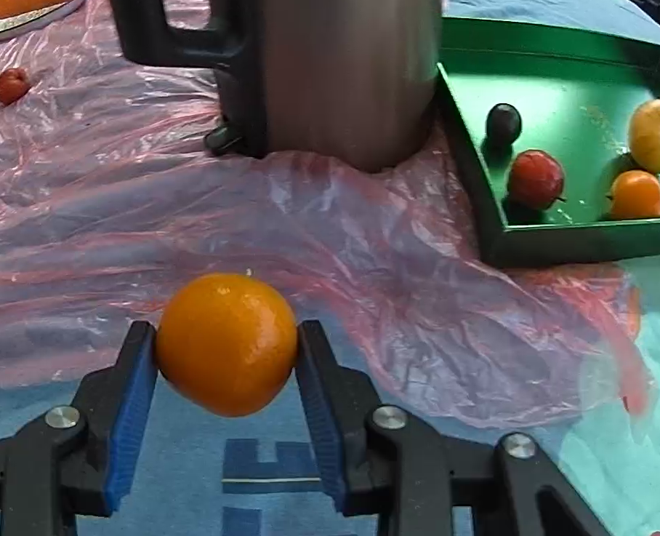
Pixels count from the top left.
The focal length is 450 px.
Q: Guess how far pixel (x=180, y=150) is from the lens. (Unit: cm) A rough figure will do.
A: ~26 centimeters
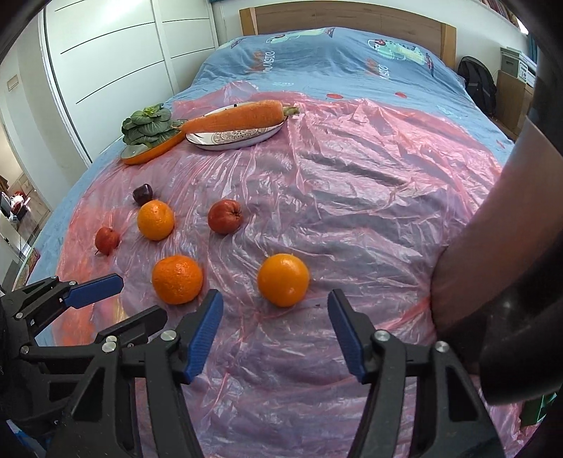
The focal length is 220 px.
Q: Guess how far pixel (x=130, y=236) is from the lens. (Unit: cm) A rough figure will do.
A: ~22 centimeters
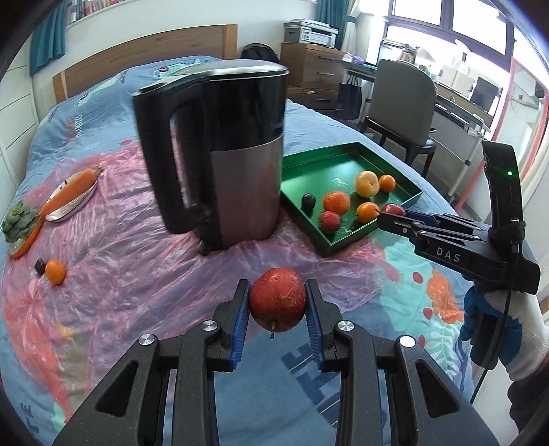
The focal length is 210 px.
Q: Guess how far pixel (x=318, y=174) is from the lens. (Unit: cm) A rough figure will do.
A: ~43 centimeters
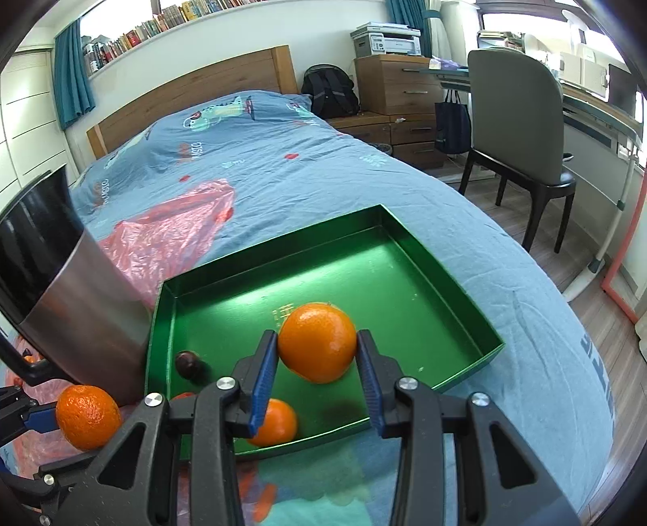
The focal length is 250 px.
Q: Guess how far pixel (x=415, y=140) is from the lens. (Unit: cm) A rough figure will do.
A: ~141 centimeters
